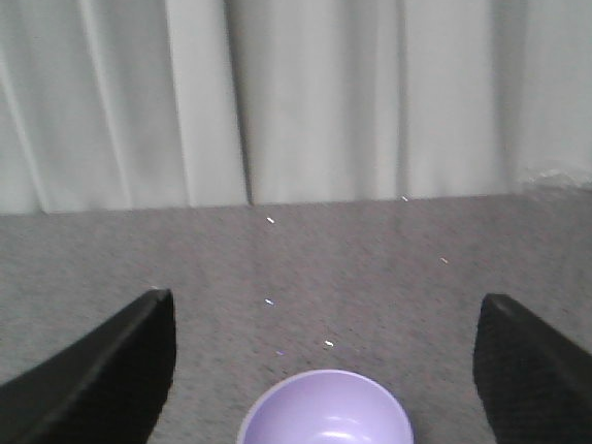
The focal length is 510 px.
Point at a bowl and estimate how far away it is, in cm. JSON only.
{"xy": [327, 419], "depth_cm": 45.3}
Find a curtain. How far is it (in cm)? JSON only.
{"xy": [310, 73], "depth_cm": 73.5}
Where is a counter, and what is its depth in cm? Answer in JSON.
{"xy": [340, 260], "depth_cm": 68.2}
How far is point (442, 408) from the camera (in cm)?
48.5
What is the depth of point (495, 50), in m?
0.713
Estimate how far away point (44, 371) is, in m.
0.081
